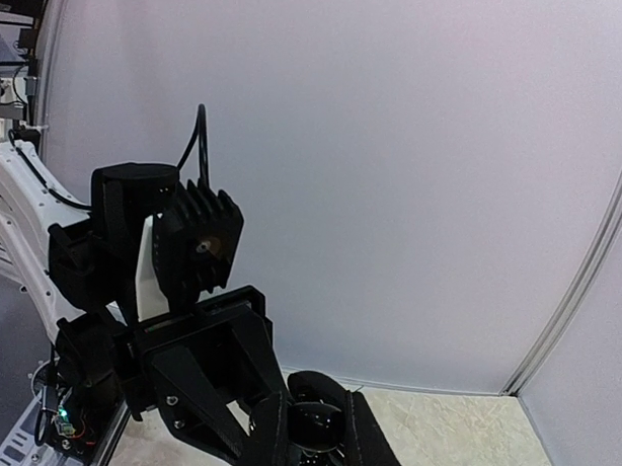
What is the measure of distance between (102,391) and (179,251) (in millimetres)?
342

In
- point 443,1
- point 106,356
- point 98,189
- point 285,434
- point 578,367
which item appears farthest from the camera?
point 578,367

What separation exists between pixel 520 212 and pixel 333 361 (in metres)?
0.421

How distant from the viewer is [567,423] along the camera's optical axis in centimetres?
45.2

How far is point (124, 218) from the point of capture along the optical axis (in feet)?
0.667

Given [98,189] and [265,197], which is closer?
[98,189]

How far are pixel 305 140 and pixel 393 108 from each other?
0.423 feet

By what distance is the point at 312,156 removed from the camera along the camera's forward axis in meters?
0.471

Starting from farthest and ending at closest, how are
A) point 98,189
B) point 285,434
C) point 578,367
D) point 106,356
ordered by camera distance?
point 578,367 → point 106,356 → point 98,189 → point 285,434

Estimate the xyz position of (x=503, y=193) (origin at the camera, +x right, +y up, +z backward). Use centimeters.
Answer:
(30.3, 6.1, -48.4)

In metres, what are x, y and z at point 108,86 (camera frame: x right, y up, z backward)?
(-0.306, 0.220, -0.429)

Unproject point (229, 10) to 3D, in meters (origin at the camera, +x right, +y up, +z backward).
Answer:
(-0.110, 0.300, -0.392)

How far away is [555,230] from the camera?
506mm

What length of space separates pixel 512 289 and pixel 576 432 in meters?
0.310

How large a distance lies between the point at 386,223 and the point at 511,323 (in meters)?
0.346

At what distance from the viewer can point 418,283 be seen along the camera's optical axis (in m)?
0.546

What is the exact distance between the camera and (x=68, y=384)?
0.316m

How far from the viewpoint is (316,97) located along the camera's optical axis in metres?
0.440

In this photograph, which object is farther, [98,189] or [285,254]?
[285,254]

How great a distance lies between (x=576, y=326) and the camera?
52.0cm

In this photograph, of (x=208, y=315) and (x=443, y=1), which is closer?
(x=208, y=315)

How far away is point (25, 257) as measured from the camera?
300mm

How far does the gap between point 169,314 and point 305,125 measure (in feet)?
1.123
